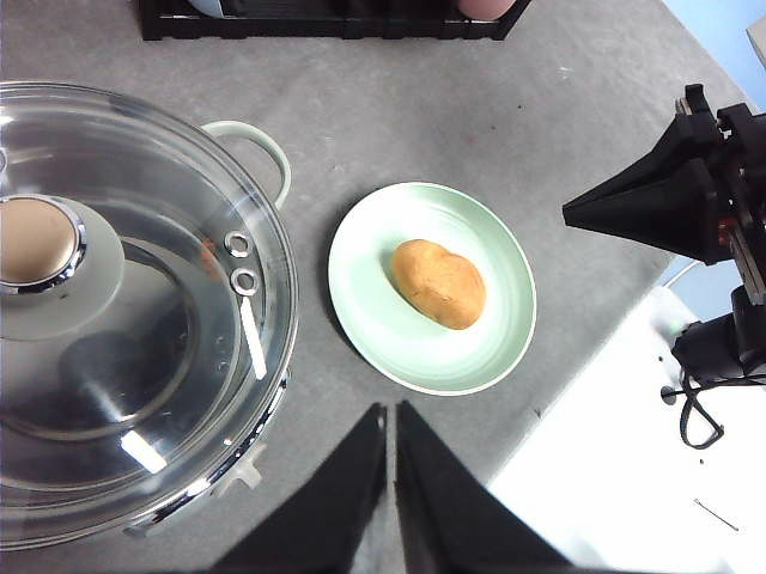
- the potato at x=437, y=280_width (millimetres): 60
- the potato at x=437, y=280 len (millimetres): 93
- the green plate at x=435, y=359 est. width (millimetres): 207
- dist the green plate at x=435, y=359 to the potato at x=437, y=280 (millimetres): 73
